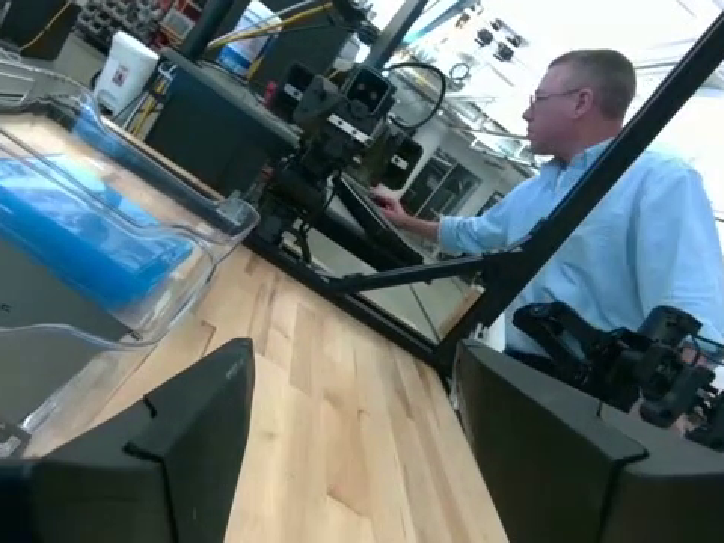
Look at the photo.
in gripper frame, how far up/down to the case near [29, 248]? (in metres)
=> The TCP, moving up or down in the gripper's frame to center on the case near [29, 248], needs to go 0.034 m down.
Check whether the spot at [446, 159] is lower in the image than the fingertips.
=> No.
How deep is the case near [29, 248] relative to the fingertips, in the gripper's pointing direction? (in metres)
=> 0.202 m more.
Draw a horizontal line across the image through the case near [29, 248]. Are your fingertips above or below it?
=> In the image, the fingertips are below the case near [29, 248].
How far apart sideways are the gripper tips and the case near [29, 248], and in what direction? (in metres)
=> Roughly 0.194 m to the left for the case near [29, 248].
